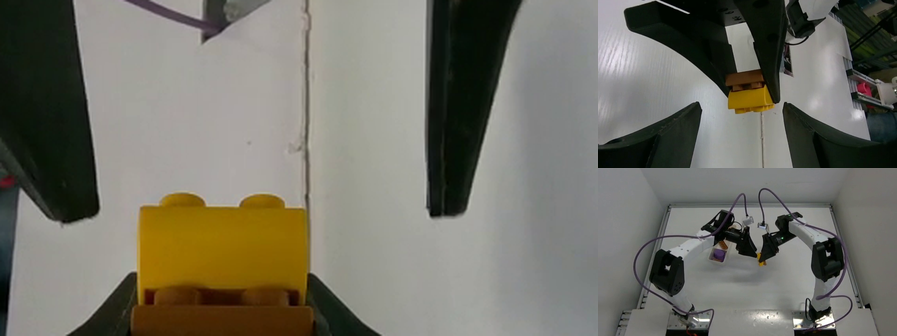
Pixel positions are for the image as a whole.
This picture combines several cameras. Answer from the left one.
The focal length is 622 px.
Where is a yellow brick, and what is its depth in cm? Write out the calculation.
Location: (222, 239)
Endpoints: (137, 255), (307, 255)
Size in the image = 307 - 137 = 170 px
Actual size ~ 3.1 cm
Depth = focal length * actual size / size in the image = 622 * 3.1 / 170 = 11.3 cm
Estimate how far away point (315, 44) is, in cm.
43.1
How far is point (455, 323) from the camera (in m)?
0.311
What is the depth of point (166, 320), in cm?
10.8
